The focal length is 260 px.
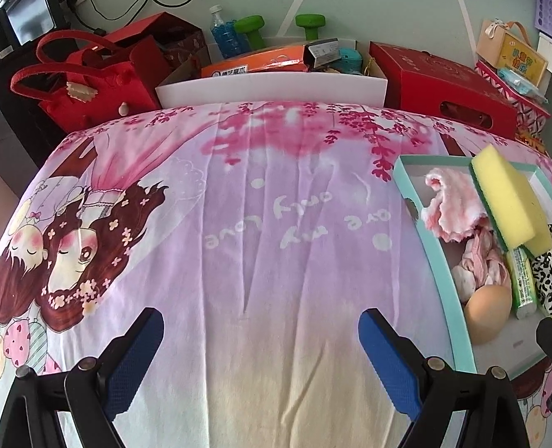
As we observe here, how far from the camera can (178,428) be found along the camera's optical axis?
125 millimetres

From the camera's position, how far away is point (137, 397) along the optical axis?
0.452 ft

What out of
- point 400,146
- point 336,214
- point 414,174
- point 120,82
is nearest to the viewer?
point 336,214

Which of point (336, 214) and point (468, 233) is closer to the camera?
point (468, 233)

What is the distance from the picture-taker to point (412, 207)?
218mm

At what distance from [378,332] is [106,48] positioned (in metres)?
0.593

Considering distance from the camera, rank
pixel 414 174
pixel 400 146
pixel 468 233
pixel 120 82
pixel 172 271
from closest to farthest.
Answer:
pixel 468 233 → pixel 172 271 → pixel 414 174 → pixel 400 146 → pixel 120 82

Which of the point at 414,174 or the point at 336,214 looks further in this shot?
the point at 414,174

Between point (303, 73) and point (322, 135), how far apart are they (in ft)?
0.458

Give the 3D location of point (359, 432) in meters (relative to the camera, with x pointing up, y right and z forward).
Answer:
(-0.136, 0.059, 0.121)

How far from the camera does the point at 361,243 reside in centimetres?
21.0

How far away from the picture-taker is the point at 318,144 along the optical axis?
29.3 cm

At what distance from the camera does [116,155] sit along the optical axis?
31.8cm

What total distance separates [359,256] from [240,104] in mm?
302

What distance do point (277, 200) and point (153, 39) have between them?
41.5 centimetres

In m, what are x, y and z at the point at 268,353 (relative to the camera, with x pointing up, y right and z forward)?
(-0.089, -0.004, 0.160)

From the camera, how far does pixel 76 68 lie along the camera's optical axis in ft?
0.820

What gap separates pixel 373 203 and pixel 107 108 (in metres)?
0.518

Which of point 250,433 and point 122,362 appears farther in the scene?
point 250,433

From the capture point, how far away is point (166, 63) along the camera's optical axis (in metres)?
0.411

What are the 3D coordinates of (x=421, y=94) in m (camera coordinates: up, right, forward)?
(0.247, 0.276, 0.379)

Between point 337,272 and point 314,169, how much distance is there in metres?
0.121

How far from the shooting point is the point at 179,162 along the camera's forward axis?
28.9cm
